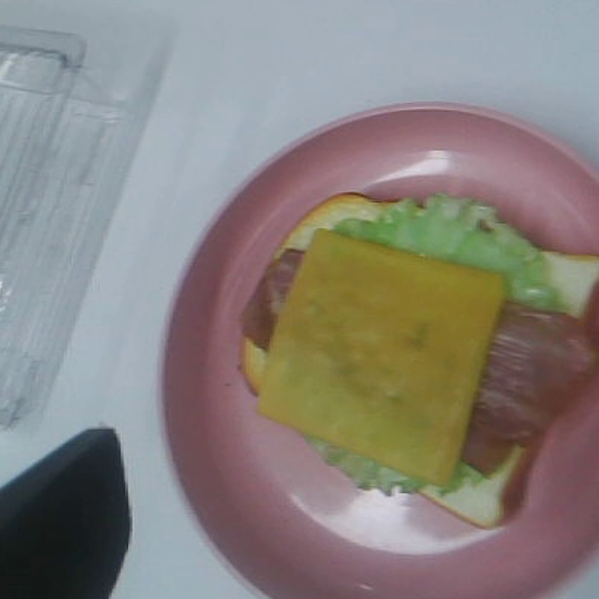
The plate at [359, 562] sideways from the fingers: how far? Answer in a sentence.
Taken left-right from the claw, the plate at [359, 562] is located 0.8 centimetres to the left.
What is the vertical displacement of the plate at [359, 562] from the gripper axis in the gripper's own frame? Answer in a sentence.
According to the wrist camera, the plate at [359, 562] sits relative to the claw's center line at 14.1 centimetres down.
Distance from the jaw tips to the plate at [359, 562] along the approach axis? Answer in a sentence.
In the pointing direction, the distance still to close between the jaws and the plate at [359, 562] is 13.8 centimetres.
